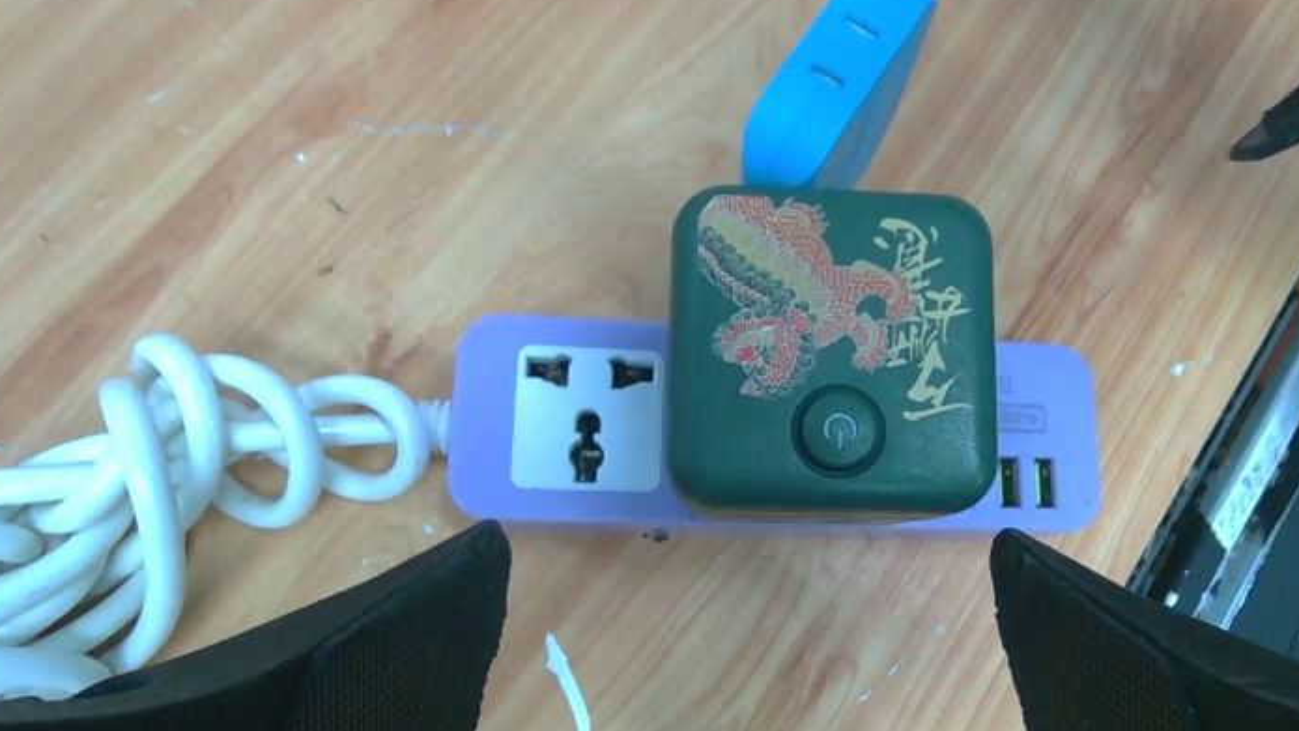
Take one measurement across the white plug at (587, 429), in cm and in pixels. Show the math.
True size: about 3.3 cm
Opposite edges: (585, 489), (591, 349)
Size in pixels = sqrt((591 - 585)^2 + (489 - 349)^2) = 140 px
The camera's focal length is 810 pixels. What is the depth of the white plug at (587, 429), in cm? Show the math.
Depth = focal length * true size / size in pixels = 810 * 3.3 / 140 = 19.1 cm
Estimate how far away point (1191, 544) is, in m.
0.239
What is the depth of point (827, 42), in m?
0.148
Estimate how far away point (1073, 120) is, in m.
0.256
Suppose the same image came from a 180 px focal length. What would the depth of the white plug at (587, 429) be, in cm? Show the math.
Depth = focal length * true size / size in pixels = 180 * 3.3 / 140 = 4.2 cm
